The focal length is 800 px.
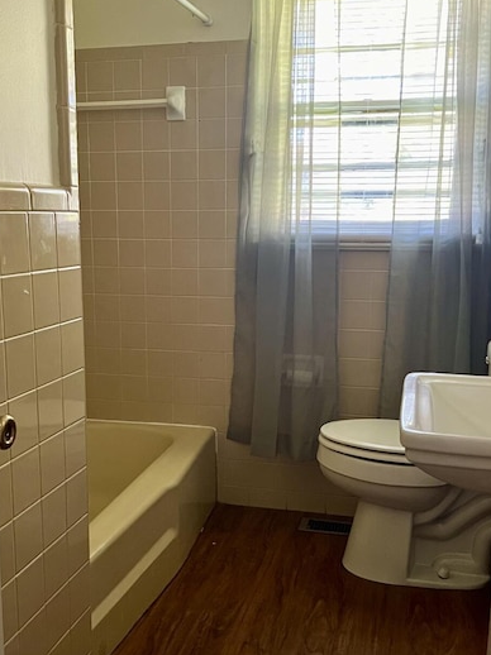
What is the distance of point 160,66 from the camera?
3.05 m

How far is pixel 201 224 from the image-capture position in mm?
3104

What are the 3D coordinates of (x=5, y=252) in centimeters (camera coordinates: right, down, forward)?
(-43, -14, 143)

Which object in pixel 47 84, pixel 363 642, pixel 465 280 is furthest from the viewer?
pixel 465 280

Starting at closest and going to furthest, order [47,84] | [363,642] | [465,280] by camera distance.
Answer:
1. [47,84]
2. [363,642]
3. [465,280]

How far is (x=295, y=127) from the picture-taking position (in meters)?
2.89

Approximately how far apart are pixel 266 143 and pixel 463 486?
5.54 feet

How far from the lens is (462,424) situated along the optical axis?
1.92m

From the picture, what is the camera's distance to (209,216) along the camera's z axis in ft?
10.1

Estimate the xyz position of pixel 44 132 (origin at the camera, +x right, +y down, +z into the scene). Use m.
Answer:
(-0.41, -0.39, 1.61)

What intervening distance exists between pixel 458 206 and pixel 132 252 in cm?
124

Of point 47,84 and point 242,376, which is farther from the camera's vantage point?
point 242,376

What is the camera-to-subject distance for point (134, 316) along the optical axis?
127 inches

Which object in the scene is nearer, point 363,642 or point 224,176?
point 363,642

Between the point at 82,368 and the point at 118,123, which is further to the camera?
the point at 118,123

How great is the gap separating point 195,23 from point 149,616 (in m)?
2.09

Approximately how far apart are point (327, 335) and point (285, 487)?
654 mm

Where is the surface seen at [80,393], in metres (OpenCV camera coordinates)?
(-0.37, 0.15, 1.75)

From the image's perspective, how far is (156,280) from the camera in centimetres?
317

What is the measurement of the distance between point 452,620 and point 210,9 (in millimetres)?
2264

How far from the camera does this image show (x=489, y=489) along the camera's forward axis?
1570 mm

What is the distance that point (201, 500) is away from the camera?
9.88 feet

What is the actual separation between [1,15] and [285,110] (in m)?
1.57
